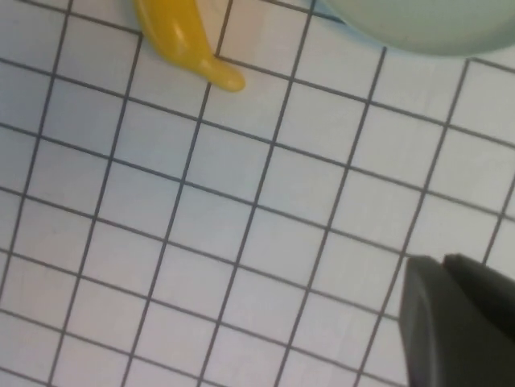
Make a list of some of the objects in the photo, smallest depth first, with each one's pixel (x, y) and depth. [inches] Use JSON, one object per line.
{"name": "yellow toy banana", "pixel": [175, 28], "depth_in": 10.7}
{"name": "pale green plate", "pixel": [448, 27], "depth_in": 11.4}

